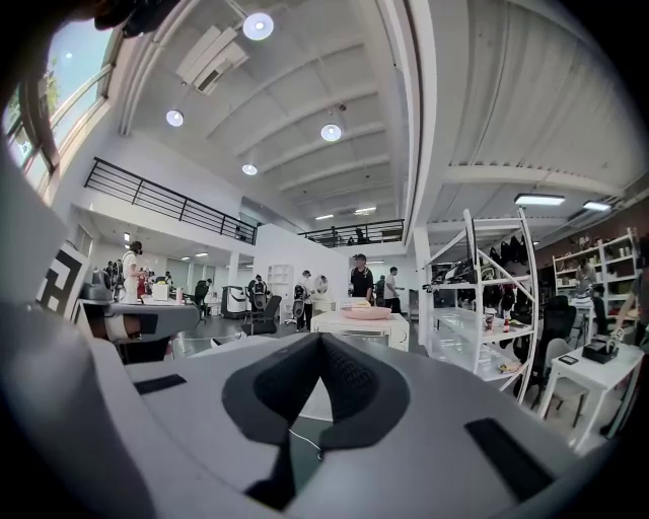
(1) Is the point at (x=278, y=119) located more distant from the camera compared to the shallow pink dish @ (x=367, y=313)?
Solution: Yes.
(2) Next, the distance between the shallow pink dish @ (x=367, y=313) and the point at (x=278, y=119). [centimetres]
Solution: The distance is about 558.4 centimetres.
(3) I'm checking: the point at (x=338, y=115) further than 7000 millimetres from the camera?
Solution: No.
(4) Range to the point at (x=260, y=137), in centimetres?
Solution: 419.2 centimetres, roughly.
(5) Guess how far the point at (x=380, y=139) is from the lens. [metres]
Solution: Around 4.174 metres.
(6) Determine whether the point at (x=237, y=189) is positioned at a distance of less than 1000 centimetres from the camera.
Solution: Yes.
